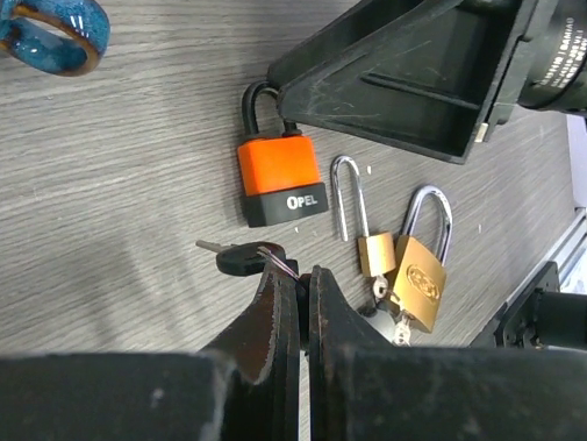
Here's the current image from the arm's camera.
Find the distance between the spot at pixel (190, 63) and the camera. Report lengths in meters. about 0.213 meters
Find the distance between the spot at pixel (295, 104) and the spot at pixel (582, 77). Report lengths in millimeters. about 135 millimeters
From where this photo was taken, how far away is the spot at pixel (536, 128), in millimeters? about 567 millimeters
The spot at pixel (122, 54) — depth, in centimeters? about 19.1 centimeters
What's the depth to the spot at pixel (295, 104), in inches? about 7.2 inches
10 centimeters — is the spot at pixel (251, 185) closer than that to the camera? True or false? false
